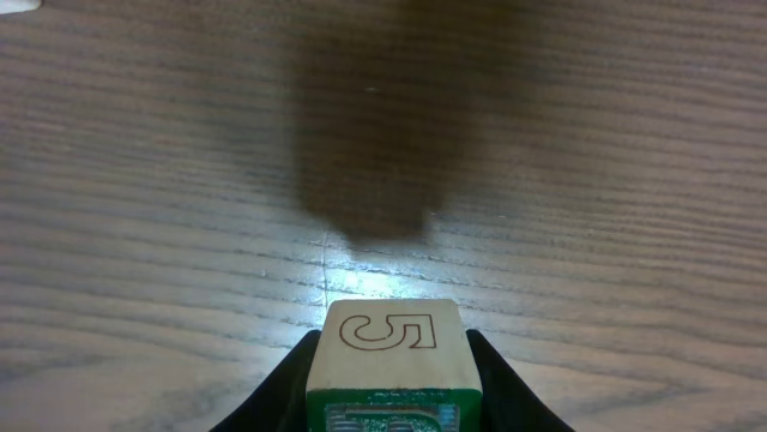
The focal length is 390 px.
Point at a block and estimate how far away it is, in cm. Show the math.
Position in the image: (392, 383)
Opposite edges: (312, 366), (475, 366)
Size in pixels = 475 - 312 = 163 px
Real size ≈ 3.1 cm
Distance = focal length × real size / size in pixels = 390 × 3.1 / 163 = 7.4 cm
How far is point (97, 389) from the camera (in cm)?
14.0
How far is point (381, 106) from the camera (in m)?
0.116
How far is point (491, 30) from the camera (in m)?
0.111
